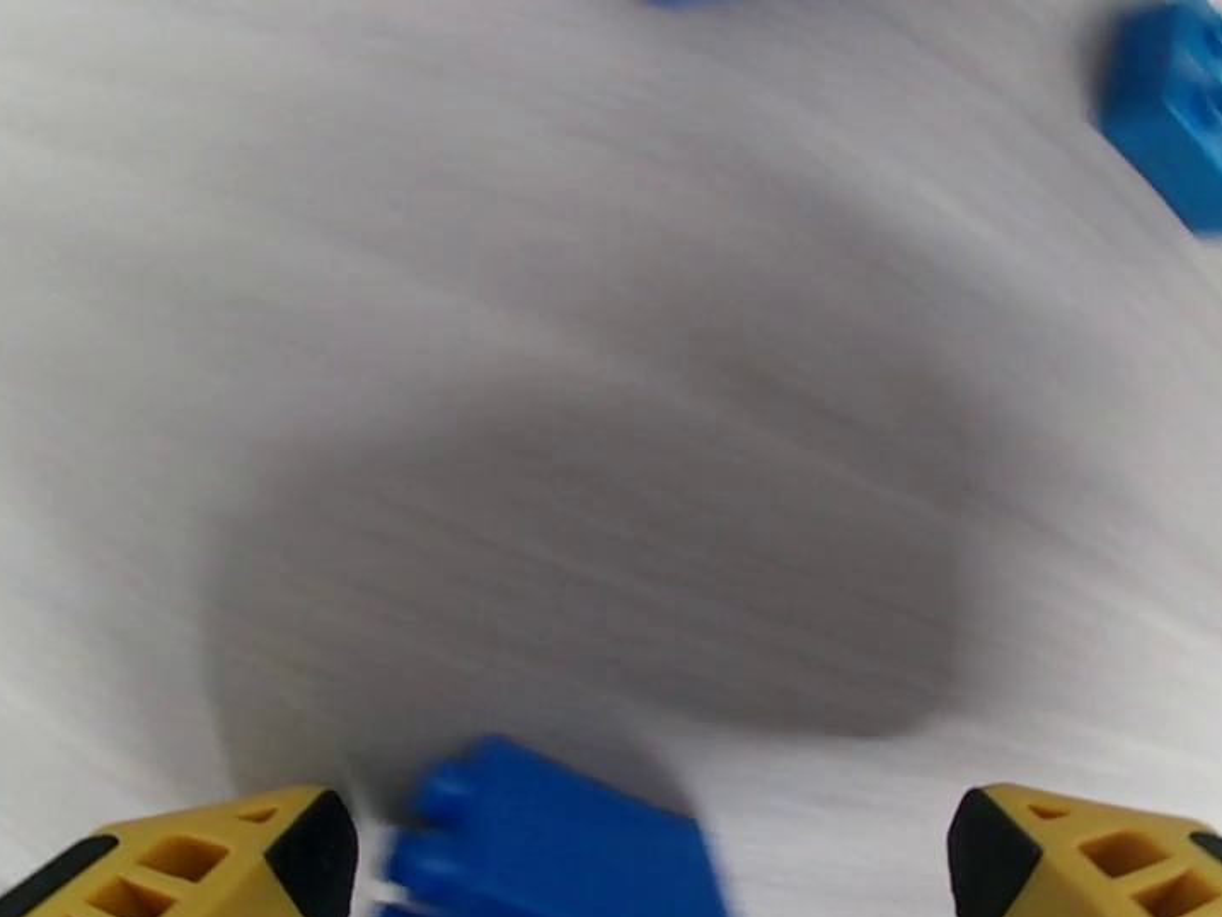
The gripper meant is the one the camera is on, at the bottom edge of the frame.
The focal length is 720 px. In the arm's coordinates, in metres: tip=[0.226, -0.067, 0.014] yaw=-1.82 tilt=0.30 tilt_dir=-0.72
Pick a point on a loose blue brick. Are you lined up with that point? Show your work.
Loose blue brick: at (558, 904)
Going straight down, the gripper lands at: (643, 856)
Offset right in the picture ~ -0.013 m
Offset up in the picture ~ 0.010 m, ignoring height (the point only appears below the landing spot because of the viewpoint)
Picture right, in the arm's axes = (cos(yaw), sin(yaw)) = (cos(-1.82), sin(-1.82)) = (-0.247, -0.969)
Picture up, in the arm's axes = (-sin(yaw), cos(yaw)) = (0.969, -0.247)
Move = offset right * picture right + offset up * picture up = -0.013 * (-0.247, -0.969) + 0.010 * (0.969, -0.247) = (0.013, 0.010) m
Target = tip + move = (0.226, -0.067) + (0.013, 0.010) = (0.239, -0.057) m
Distance to move = sqrt(0.013**2 + 0.010**2) = 0.016 m
Lined up (within 0.02 m)? 0.016 < 0.02, so yes
